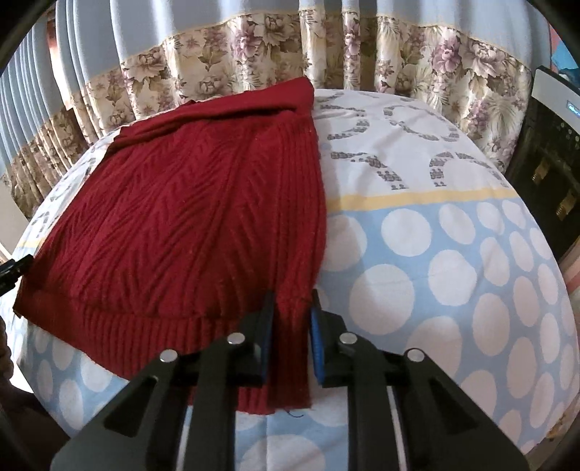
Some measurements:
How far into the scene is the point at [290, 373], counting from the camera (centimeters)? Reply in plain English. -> The point at [290, 373] lies at roughly 9.4 centimeters from the camera.
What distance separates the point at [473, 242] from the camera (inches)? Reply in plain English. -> The depth of the point at [473, 242] is 5.9 inches.
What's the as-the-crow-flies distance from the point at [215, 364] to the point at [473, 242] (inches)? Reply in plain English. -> distance from the point at [215, 364] to the point at [473, 242] is roughly 8.3 inches
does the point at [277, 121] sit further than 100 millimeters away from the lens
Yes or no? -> Yes
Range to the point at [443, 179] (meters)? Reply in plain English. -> In this image, the depth of the point at [443, 179] is roughly 0.207 meters.
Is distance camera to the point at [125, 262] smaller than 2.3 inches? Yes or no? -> No
